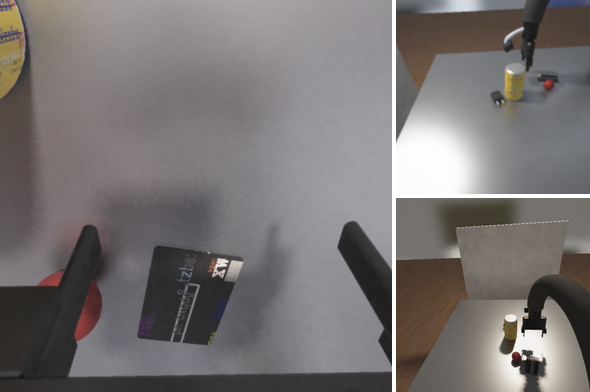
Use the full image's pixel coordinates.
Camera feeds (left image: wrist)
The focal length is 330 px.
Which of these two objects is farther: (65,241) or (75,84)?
(65,241)

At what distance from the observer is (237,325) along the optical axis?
230mm

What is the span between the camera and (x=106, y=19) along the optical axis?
12.8 centimetres

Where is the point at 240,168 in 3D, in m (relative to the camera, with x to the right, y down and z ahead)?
(0.022, -0.014, 0.165)

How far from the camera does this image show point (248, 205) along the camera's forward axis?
0.177m

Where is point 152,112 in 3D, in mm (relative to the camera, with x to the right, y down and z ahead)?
(-20, -38, 148)

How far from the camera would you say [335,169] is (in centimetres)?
16.8

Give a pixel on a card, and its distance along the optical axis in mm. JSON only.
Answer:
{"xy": [186, 295], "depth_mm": 210}

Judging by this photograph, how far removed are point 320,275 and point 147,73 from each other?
0.514 feet

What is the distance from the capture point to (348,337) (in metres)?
0.243

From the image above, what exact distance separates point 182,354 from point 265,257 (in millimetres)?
107

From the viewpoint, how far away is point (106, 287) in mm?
205

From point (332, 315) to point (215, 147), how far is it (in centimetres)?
15.3

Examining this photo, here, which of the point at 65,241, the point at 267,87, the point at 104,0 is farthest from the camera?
the point at 65,241

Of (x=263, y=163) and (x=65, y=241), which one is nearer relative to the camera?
(x=263, y=163)

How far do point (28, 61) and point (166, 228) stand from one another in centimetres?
10.2

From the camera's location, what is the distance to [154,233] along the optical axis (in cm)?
18.4

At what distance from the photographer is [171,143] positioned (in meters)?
0.156
